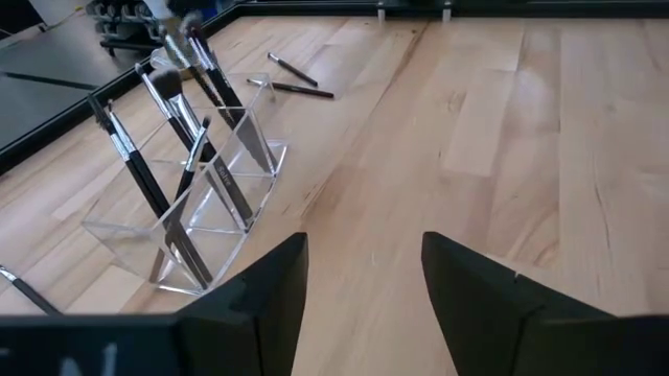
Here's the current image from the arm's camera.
What distance is the point at 365,259 from the camera at?
(A) 247 millimeters
(B) 434 millimeters
(A)
The point at 586,33 is how far from the camera?
(A) 685 millimeters
(B) 1079 millimeters
(C) 1699 millimeters
(D) 435 millimeters
(D)
Quick one: depth of the point at 136,51?
(A) 1596 millimeters
(B) 3220 millimeters
(B)
In terms of distance from the camera, by what margin does the point at 159,231 exceed the point at 444,258?
(A) 254 millimeters
(B) 1185 millimeters
(C) 117 millimeters
(D) 548 millimeters
(C)
Find the distance between the point at 281,252 and the camera.
(A) 348 millimeters
(B) 140 millimeters
(C) 221 millimeters
(D) 89 millimeters
(D)
